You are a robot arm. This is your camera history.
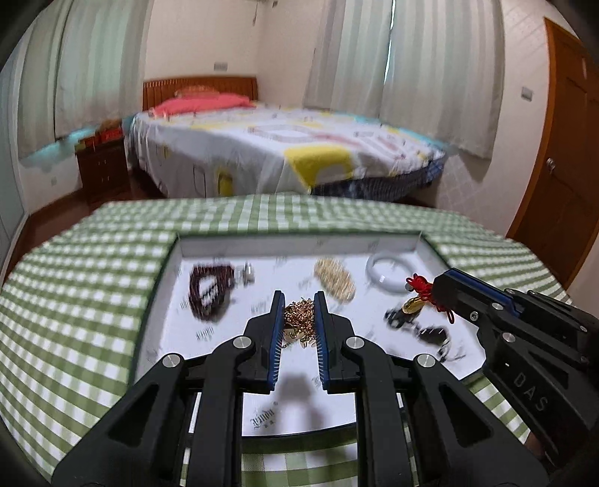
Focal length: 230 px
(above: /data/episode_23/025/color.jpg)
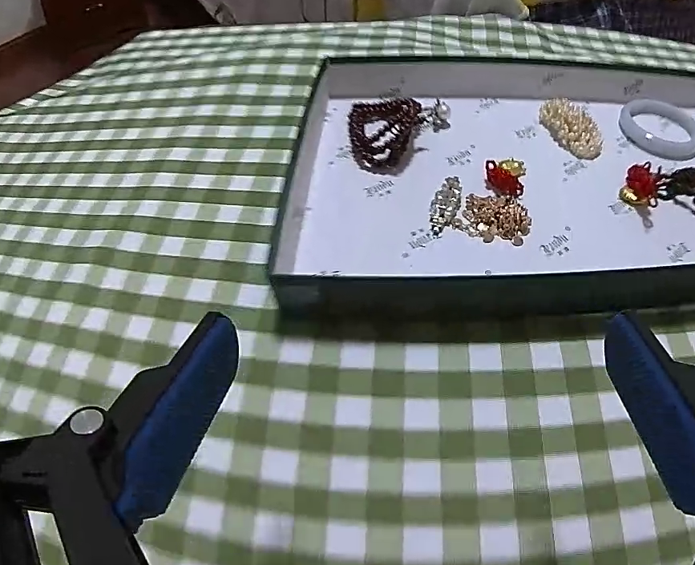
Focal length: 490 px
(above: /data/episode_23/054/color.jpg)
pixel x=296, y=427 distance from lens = 207 millimetres
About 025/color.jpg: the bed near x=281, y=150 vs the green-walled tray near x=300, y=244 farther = the bed
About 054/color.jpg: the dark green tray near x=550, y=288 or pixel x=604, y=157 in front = the dark green tray near x=550, y=288
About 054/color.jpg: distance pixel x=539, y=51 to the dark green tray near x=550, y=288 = 334 millimetres
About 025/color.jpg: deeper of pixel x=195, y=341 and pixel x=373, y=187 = pixel x=373, y=187
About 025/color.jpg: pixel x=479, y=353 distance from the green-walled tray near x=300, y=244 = 253 millimetres
